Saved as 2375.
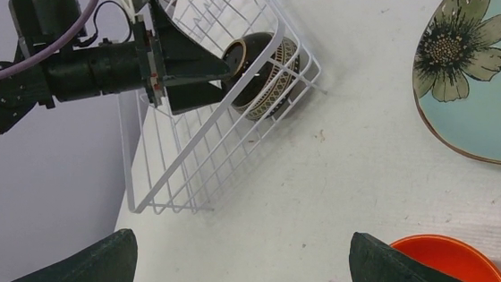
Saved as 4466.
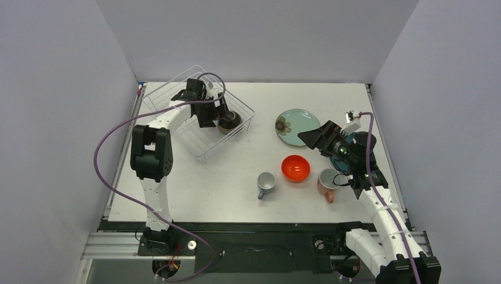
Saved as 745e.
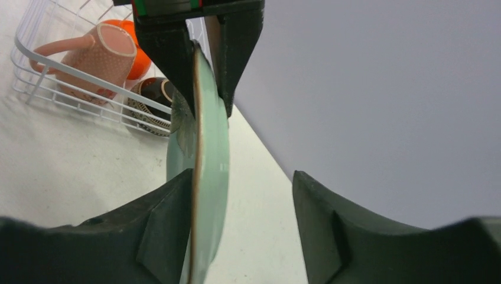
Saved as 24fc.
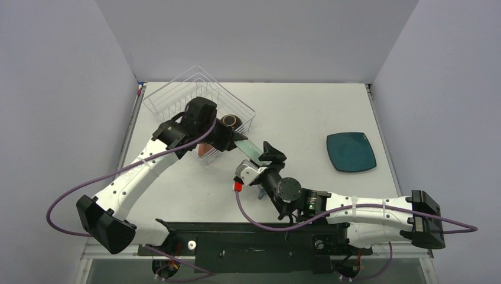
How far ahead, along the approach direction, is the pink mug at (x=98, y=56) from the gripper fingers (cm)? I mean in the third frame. approximately 20.3 cm
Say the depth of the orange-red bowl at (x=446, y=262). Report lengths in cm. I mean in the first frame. approximately 27.5 cm
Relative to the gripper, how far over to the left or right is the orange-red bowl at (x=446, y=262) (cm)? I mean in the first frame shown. right by 14.3 cm
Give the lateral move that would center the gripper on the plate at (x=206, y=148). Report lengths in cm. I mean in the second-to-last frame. left by 1.5 cm
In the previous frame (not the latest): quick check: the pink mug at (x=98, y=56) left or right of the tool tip left
